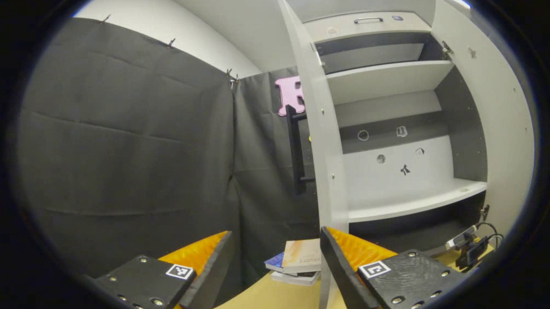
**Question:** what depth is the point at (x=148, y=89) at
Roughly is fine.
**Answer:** 74 centimeters

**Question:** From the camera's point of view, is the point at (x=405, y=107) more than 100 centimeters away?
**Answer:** no

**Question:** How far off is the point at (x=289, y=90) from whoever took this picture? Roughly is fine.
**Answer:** 123 centimeters

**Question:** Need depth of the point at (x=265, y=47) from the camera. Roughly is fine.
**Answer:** 256 centimeters

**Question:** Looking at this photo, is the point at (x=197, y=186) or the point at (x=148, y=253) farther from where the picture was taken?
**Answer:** the point at (x=197, y=186)

